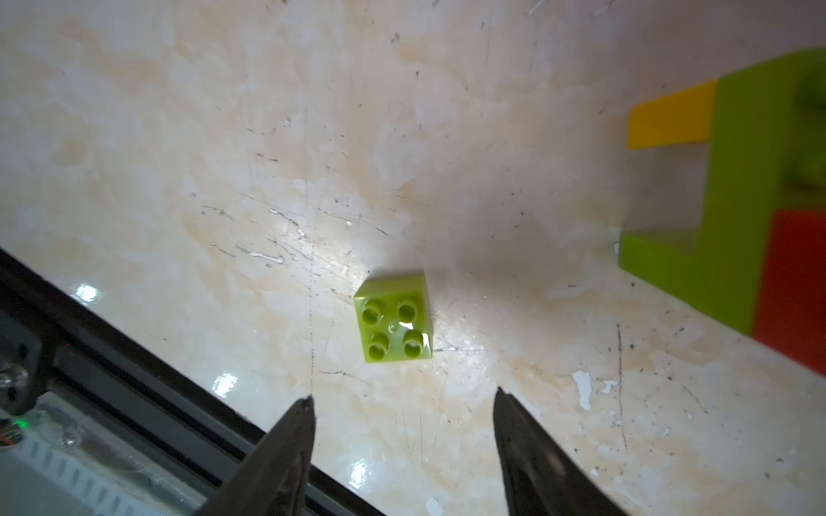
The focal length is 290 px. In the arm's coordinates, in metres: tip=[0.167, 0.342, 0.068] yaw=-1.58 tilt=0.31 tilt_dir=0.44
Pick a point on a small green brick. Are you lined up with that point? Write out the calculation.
Small green brick: at (388, 299)
Spot straight below the gripper: (415, 358)
Gap right in the image ≈ -0.012 m
Gap up in the image ≈ 0.024 m
Image right, in the arm's axes = (cos(yaw), sin(yaw)) = (cos(-1.58), sin(-1.58)) = (-0.009, -1.000)
Image up, in the arm's axes = (-sin(yaw), cos(yaw)) = (1.000, -0.009)
Move = gap right × image right + gap up × image up = -0.012 × (-0.009, -1.000) + 0.024 × (1.000, -0.009) = (0.024, 0.012) m
New position = tip + move = (0.167, 0.342) + (0.024, 0.012) = (0.191, 0.354) m
Distance to move = √(0.024² + 0.012²) = 0.027 m
Lined up (within 0.02 m)? 0.027 ≥ 0.02, so no
